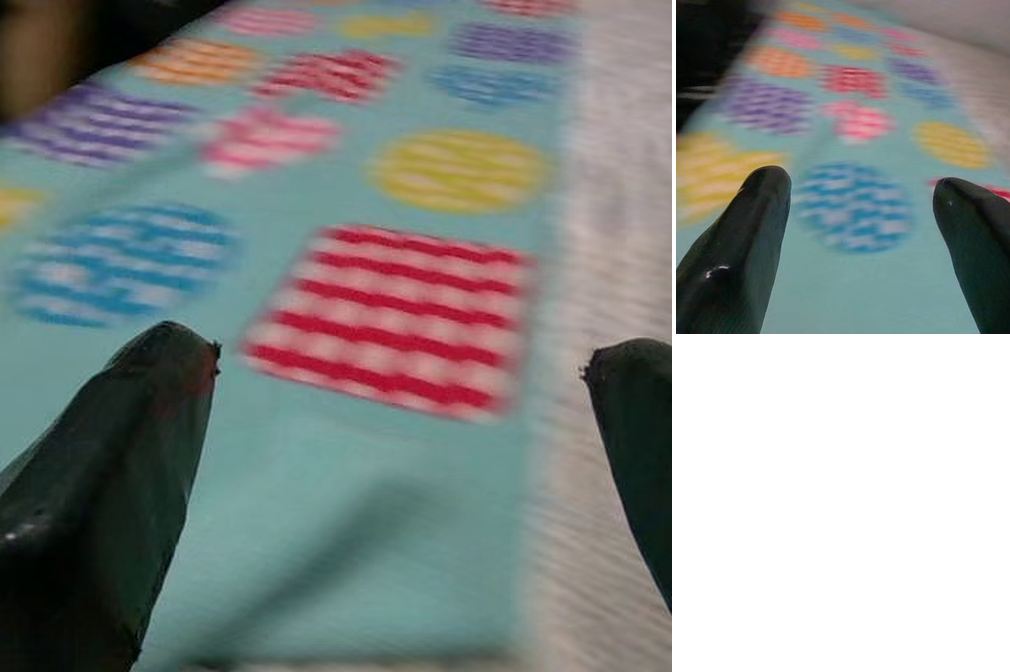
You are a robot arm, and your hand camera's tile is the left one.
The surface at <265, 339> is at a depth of 28.4 cm.
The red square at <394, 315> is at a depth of 29.6 cm.
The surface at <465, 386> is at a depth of 25.5 cm.
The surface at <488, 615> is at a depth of 17.4 cm.
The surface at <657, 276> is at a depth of 31.9 cm.
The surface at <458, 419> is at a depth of 23.9 cm.
